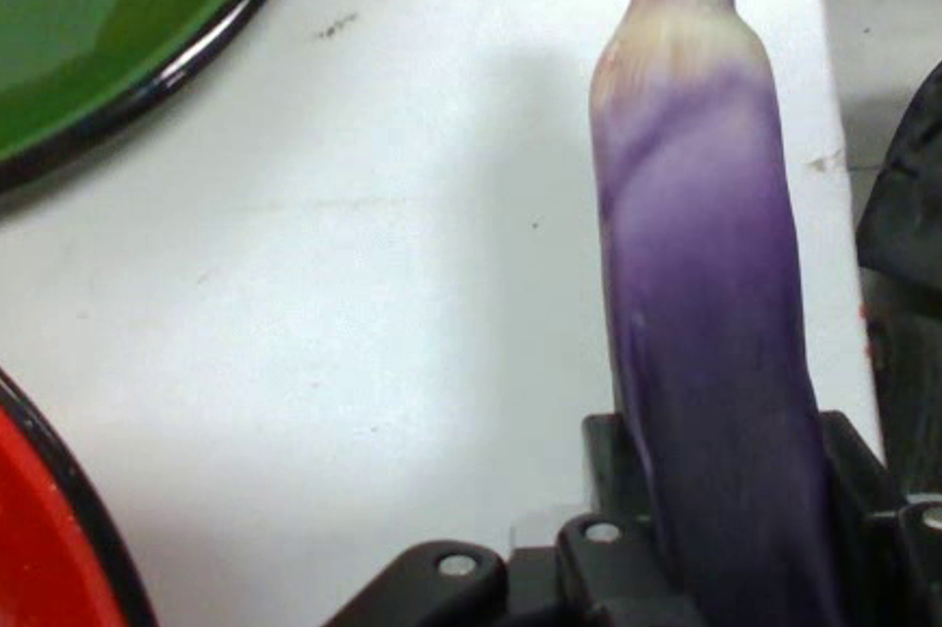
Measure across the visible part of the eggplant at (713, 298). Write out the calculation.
Physical span ≈ 2.7 cm
Endpoints: (606, 315), (799, 286)
Apparent span = √((799 − 606)² + (315 − 286)²) = 195 px
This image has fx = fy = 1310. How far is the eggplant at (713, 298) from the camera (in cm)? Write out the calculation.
Distance from the camera = focal length × physical span / apparent span = 1310 × 2.7 / 195 = 18.1 cm
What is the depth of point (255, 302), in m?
0.263
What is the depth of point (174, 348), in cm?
26.1
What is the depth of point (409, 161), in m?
0.271
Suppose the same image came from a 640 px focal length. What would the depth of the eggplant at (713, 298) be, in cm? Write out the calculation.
Distance from the camera = focal length × physical span / apparent span = 640 × 2.7 / 195 = 8.9 cm
